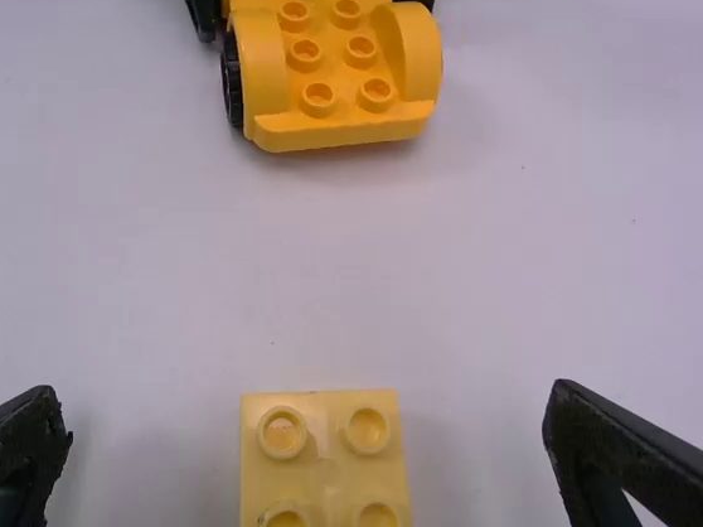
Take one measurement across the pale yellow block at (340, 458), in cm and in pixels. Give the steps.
True span ≈ 3.1 cm
Edges: (241, 458), (405, 458)
Apparent span = 405 - 241 = 164 px
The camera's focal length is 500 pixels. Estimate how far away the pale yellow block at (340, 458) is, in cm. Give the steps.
Distance = focal length * true span / apparent span = 500 * 3.1 / 164 = 9.5 cm
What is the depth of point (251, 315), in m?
0.126
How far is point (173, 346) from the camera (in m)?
0.120
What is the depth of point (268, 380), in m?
0.119
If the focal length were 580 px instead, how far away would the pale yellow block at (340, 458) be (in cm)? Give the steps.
Distance = focal length * true span / apparent span = 580 * 3.1 / 164 = 11.0 cm
